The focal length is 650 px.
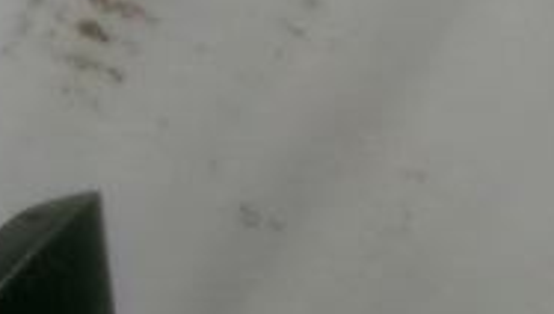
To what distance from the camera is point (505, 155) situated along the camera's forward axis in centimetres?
22.0

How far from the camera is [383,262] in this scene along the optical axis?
0.23 m

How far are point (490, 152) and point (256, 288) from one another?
95 mm

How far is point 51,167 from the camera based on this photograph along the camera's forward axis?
0.22 metres

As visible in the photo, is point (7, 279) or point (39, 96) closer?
point (7, 279)

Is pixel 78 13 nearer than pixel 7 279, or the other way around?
pixel 7 279

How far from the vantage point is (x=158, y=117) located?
0.22 metres

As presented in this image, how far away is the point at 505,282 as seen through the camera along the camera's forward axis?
225 millimetres

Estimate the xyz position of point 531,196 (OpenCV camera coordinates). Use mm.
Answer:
(89, 14, 222)

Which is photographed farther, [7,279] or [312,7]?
[312,7]

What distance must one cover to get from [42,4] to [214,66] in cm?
6.0

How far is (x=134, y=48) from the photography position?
0.22m

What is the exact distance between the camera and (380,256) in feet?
0.74

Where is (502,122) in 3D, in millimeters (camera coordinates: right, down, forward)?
(77, -12, 219)

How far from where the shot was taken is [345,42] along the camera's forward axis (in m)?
0.22

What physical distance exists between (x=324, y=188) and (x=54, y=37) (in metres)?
0.10

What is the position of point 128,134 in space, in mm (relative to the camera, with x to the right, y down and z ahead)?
(-50, -7, 222)

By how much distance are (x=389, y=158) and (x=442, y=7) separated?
0.05m

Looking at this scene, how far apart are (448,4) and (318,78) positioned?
0.162ft

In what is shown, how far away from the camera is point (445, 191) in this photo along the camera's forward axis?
22.2 cm

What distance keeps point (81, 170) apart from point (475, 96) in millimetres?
137
